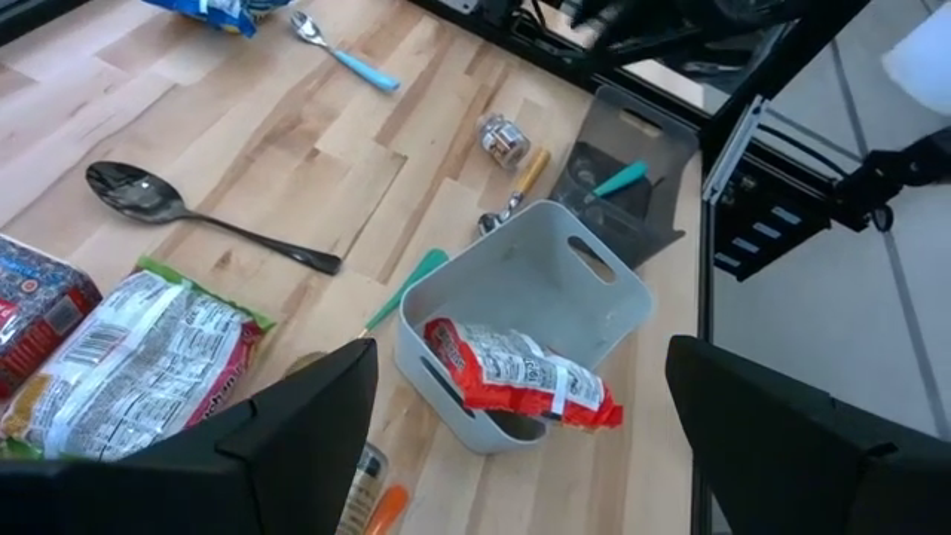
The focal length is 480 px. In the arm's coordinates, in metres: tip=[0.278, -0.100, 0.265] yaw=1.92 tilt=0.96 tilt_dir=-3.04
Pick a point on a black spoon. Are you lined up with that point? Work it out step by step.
Black spoon: at (141, 193)
Going straight down, the gripper lands at: (370, 495)
Error right in the picture ≈ -0.201 m
Error up in the picture ≈ 0.208 m
Picture right, in the arm's axes = (cos(yaw), sin(yaw)) = (cos(1.92), sin(1.92)) = (-0.342, 0.940)
Picture up, in the arm's axes = (-sin(yaw), cos(yaw)) = (-0.940, -0.342)
Move = error right × picture right + error up × picture up = -0.201 × (-0.342, 0.940) + 0.208 × (-0.940, -0.342) = (-0.127, -0.260) m
Goal = tip + move = (0.278, -0.100) + (-0.127, -0.260) = (0.151, -0.360) m
Distance to move = √((-0.127)² + (-0.260)²) = 0.289 m
Lined up (within 0.02 m)? 0.289 ≥ 0.02, so no
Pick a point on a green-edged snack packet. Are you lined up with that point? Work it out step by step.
Green-edged snack packet: at (141, 357)
Going straight down, the gripper lands at: (370, 495)
Error right in the picture ≈ -0.152 m
Error up in the picture ≈ 0.073 m
Picture right, in the arm's axes = (cos(yaw), sin(yaw)) = (cos(1.92), sin(1.92)) = (-0.342, 0.940)
Picture up, in the arm's axes = (-sin(yaw), cos(yaw)) = (-0.940, -0.342)
Move = error right × picture right + error up × picture up = -0.152 × (-0.342, 0.940) + 0.073 × (-0.940, -0.342) = (-0.017, -0.168) m
Goal = tip + move = (0.278, -0.100) + (-0.017, -0.168) = (0.261, -0.268) m
Distance to move = √((-0.017)² + (-0.168)²) = 0.169 m
Lined up (within 0.02 m)? 0.169 ≥ 0.02, so no
